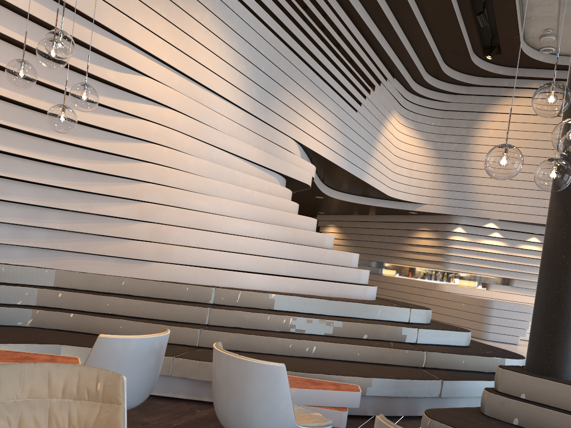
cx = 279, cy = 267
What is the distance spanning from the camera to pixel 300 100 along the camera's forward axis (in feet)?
22.1

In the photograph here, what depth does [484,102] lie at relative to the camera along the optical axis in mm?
10955

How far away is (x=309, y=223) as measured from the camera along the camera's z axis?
19.5ft

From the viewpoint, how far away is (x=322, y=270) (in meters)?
5.50

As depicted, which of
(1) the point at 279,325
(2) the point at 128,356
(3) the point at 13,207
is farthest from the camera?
(1) the point at 279,325

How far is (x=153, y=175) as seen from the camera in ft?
14.9

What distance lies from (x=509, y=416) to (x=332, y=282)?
2414 mm

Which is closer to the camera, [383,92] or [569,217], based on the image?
[569,217]

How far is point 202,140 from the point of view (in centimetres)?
501

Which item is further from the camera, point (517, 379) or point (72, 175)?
point (72, 175)

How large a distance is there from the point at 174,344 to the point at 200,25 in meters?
3.06

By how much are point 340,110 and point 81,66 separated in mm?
4922

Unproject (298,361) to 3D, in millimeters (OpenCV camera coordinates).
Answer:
(164, 847, 4417)

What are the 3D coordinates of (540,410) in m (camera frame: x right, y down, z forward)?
(1.74, 0.96, 3.29)

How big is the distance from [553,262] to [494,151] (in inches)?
63.3

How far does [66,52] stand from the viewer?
9.02 feet

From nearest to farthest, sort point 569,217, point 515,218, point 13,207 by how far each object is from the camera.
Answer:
point 569,217 < point 13,207 < point 515,218

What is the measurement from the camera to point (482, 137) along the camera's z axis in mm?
10998

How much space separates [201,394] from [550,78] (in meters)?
10.4

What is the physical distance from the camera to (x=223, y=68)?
17.0 ft

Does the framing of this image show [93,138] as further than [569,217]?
Yes

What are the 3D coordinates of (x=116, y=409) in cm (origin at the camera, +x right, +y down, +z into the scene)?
(-63, 55, 189)

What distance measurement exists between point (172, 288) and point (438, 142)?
28.3ft
